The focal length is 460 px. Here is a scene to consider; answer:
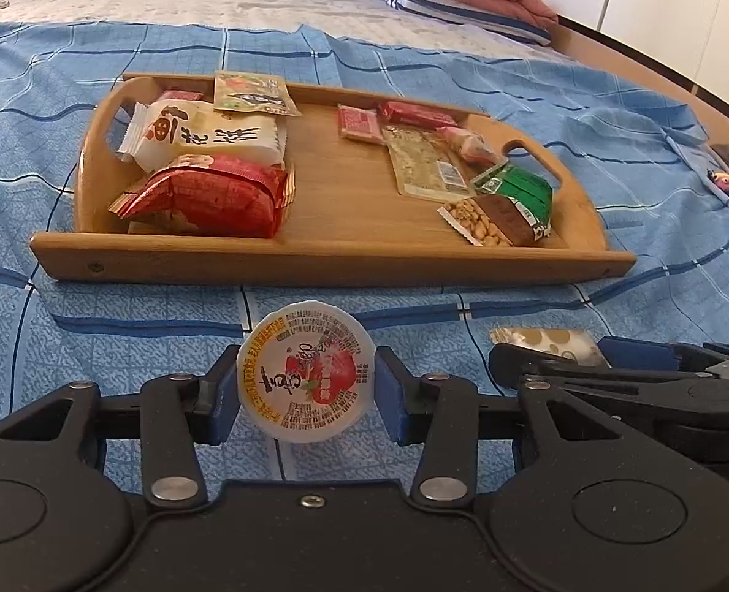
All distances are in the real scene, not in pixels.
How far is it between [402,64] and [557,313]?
423 millimetres

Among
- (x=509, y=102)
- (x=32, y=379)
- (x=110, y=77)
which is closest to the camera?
(x=32, y=379)

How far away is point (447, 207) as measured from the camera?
29.2cm

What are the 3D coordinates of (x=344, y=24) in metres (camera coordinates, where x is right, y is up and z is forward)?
(-0.028, 0.542, 0.807)

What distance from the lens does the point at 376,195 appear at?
0.975 feet

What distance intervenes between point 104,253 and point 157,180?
0.149 ft

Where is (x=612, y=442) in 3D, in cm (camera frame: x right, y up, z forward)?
(4.5, -2.7, 7.1)

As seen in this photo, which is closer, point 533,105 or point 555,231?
point 555,231

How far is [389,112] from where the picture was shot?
0.40m

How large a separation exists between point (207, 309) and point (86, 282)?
60mm

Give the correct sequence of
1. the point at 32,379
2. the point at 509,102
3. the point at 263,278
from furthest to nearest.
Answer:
the point at 509,102
the point at 263,278
the point at 32,379

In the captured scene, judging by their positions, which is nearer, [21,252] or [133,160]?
[21,252]

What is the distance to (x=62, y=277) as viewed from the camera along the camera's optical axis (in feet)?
0.58

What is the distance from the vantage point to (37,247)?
16.5 centimetres

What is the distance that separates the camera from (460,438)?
3.11 inches

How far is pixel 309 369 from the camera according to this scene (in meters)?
0.14

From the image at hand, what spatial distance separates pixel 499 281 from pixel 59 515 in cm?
24.3

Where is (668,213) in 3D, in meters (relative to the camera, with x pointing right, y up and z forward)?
(0.326, 0.076, 0.403)

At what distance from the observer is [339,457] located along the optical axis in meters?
0.16

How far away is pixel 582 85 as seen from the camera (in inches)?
31.98

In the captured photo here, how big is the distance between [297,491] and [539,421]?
0.05 meters

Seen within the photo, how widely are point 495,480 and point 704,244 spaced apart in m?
0.43

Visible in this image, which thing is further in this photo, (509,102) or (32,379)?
(509,102)
